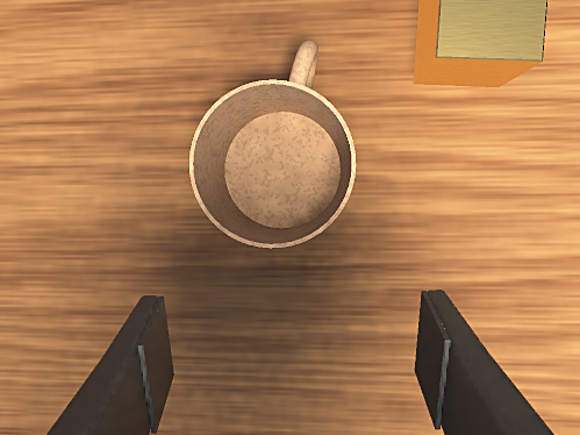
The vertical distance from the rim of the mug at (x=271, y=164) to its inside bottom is 7.2 centimetres.
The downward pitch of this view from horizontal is 86 degrees.
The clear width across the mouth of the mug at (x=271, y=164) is 8.3 centimetres.
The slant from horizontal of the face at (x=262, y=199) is 0 degrees.
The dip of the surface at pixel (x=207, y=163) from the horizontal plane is 87 degrees.
